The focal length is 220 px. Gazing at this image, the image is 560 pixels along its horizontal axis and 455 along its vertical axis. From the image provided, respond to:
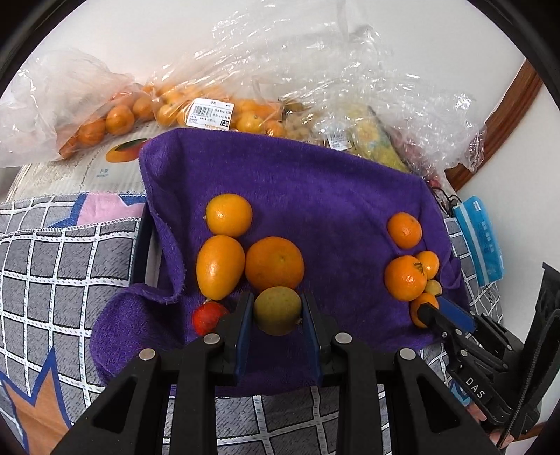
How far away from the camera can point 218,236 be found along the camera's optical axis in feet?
0.448

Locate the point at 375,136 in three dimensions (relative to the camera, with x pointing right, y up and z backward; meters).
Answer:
(0.135, 0.146, -0.247)

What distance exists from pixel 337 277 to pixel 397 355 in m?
0.116

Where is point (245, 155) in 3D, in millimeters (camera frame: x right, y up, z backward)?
(-29, 84, -194)

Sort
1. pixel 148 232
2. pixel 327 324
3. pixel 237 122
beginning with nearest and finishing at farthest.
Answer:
1. pixel 327 324
2. pixel 148 232
3. pixel 237 122

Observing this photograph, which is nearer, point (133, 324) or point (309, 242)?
point (133, 324)

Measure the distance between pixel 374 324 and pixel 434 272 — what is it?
0.099m

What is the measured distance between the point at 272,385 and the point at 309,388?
4.4cm

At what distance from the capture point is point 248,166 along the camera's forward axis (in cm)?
19.8

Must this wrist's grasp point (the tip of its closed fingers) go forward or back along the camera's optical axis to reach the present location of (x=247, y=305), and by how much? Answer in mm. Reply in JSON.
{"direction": "back", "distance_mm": 27}

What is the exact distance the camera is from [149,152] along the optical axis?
0.144 metres

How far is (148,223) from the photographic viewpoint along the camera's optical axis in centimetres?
12.7

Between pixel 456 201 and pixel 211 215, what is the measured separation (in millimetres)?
445

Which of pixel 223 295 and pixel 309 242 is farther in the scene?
pixel 309 242

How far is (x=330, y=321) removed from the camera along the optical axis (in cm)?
8.8

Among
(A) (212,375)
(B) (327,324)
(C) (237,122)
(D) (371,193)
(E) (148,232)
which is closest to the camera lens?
(A) (212,375)

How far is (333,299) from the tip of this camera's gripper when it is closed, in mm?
60

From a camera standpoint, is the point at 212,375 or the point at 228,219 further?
the point at 228,219

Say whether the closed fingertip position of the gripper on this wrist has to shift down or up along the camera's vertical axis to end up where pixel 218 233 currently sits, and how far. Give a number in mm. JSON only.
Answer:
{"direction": "up", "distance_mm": 41}

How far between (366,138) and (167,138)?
0.239 metres

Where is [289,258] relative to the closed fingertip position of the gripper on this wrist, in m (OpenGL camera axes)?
(0.009, 0.025, -0.009)

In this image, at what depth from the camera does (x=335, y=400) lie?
0.425 feet

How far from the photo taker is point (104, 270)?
122mm

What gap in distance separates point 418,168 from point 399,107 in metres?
0.099

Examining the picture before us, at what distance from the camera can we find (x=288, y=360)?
13.4 centimetres

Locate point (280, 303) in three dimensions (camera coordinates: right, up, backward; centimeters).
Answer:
(0.2, -3.1, -10.7)

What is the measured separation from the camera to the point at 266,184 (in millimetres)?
204
